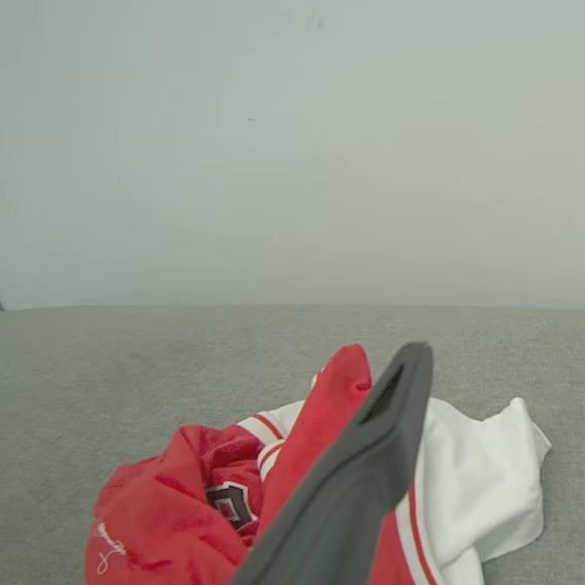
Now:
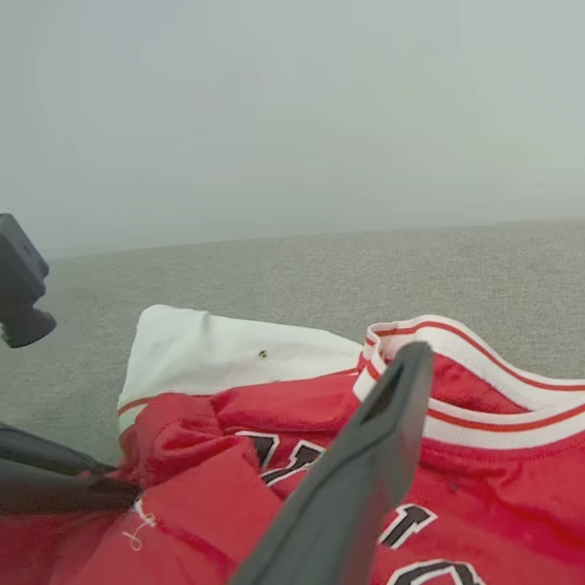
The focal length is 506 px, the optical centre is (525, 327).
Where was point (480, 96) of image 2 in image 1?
[560, 185]
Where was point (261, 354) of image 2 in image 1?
hidden
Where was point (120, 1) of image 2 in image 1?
[243, 81]
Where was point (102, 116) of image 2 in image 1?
[211, 178]
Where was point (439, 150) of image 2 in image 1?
[515, 231]
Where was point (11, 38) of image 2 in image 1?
[141, 104]
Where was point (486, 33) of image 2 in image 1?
[572, 130]
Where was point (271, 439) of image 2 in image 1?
hidden
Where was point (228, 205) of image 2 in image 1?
[312, 266]
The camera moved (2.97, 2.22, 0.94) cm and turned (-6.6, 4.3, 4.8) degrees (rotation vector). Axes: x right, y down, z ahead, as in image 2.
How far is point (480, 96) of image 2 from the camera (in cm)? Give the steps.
Same point in image 1: (560, 185)
Lens distortion: small
With the camera's turn undone = (560, 185) rotated by (6.6, -4.3, -4.8) degrees = (508, 119)
Shift in x = 508 − 480 = 28 px
Pixels from centre = 508 − 525 = -17 px
Depth = (focal length × move right − pixels from centre × move ahead) / shift = (506 × 2.97 − (-17) × 0.94) / 28 = (1502.82 − (-15.98)) / 28 = 1518.8 / 28 = 54.2 cm
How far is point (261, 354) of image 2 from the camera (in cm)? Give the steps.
Same point in image 1: hidden, so can't triangulate
Estimated depth ≈ 27.9 cm
